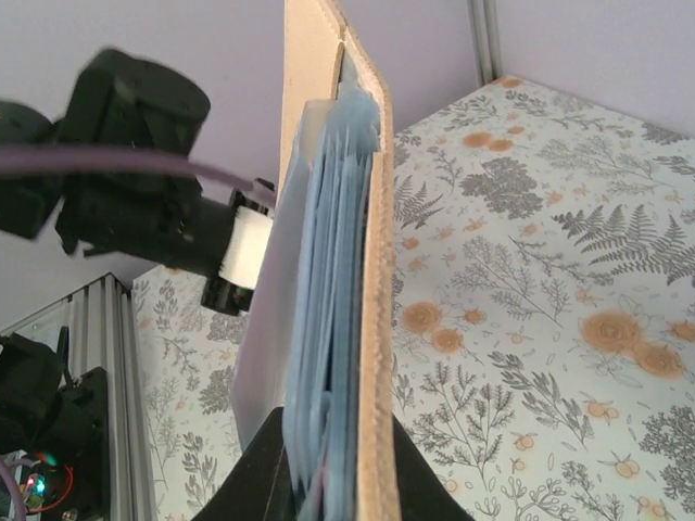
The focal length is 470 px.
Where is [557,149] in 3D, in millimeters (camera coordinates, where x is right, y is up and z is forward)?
(272, 145, 617)

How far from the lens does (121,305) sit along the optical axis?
70.2 centimetres

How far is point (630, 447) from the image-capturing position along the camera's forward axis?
34.9 cm

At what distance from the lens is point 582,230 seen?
0.509 meters

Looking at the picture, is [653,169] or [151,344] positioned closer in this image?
[653,169]

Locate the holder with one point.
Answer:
(369,250)

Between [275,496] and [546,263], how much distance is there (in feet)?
1.590

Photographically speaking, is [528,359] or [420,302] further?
[420,302]

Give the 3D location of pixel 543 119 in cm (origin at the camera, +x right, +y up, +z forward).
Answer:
(27.7, 19.9, 67.3)

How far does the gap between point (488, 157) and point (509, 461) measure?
0.418m

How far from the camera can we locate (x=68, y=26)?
1.804 feet

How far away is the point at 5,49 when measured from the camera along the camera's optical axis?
536 mm

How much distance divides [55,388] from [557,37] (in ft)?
2.507

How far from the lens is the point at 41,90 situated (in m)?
0.572

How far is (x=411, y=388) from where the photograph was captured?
0.438 meters

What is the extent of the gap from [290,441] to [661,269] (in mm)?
482

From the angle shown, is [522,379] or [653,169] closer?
[522,379]

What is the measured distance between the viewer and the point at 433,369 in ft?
1.459
